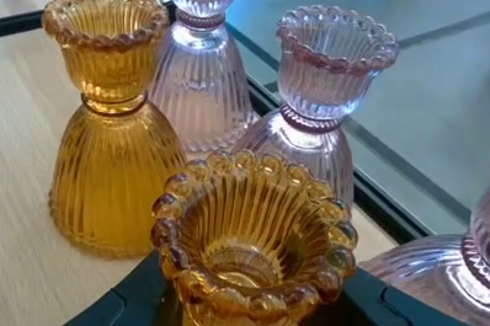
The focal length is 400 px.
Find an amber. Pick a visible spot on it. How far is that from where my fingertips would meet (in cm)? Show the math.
Where the fingertips would meet: at (245, 260), depth ≈ 10.9 cm
Amber: at (253, 234), depth ≈ 9.7 cm
Ahead = object depth - fingertip depth = 9.7 - 10.9 = -1.2 cm
Right of the fingertips ≈ 0.1 cm
Down from the fingertips ≈ -0.8 cm
Distance = √(ahead² + right² + down²) = √((-1.2)² + 0.1² + (-0.8)²) = 1.4 cm
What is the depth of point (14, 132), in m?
0.21
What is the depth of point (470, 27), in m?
2.61
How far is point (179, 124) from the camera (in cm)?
21.2
